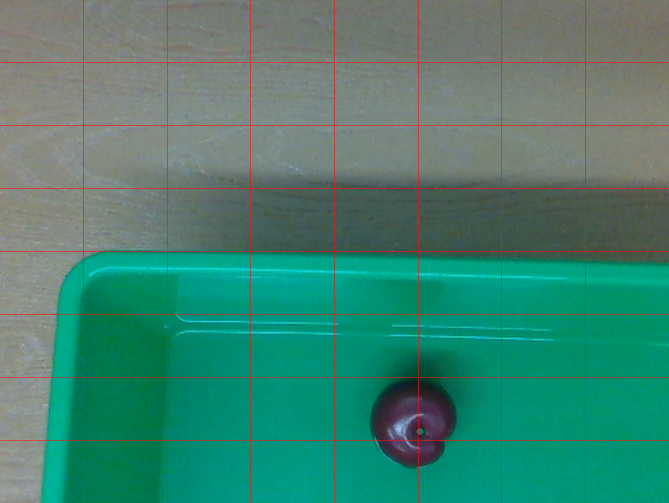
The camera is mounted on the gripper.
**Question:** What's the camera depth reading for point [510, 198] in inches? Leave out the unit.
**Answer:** 22.3

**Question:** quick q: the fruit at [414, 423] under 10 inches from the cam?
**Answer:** Nope

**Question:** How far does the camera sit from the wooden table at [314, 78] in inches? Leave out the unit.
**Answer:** 22.9

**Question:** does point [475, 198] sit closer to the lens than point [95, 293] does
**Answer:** Nope

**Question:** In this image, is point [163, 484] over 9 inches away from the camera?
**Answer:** Yep

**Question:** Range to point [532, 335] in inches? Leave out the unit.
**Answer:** 21.6

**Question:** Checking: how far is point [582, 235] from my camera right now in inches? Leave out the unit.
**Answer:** 22.1

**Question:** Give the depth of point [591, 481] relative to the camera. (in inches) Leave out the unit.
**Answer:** 21.0

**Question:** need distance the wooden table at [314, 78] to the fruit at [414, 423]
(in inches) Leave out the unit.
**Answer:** 9.6

